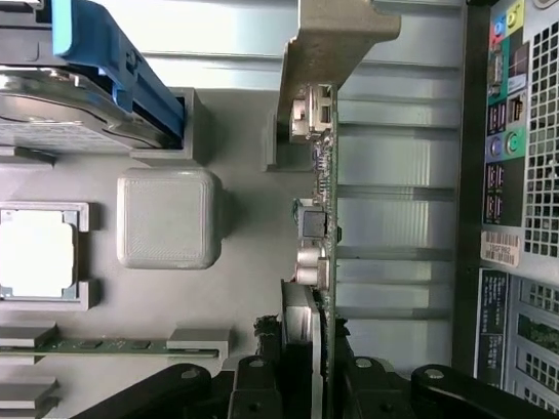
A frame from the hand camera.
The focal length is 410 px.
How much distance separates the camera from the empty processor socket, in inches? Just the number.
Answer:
not in view
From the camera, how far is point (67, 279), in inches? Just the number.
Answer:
9.2
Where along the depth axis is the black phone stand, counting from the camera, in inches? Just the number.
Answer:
not in the image
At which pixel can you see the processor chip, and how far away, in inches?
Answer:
(37, 253), 9.2 in
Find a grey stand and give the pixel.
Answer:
(272, 134)
